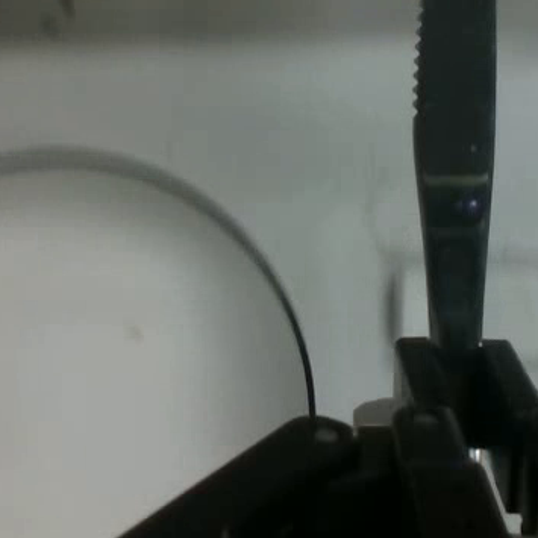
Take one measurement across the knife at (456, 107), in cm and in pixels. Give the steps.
Actual span: about 1.4 cm
Endpoints: (415, 107), (494, 108)
Span in the image = sqrt((494 - 415)^2 + (108 - 107)^2) = 79 px
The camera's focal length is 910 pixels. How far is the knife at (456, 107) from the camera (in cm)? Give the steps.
Depth = focal length * actual span / span in the image = 910 * 1.4 / 79 = 16.1 cm
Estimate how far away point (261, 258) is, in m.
0.327
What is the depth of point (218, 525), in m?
0.110
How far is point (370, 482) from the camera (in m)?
0.130
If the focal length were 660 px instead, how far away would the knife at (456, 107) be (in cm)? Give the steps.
Depth = focal length * actual span / span in the image = 660 * 1.4 / 79 = 11.7 cm
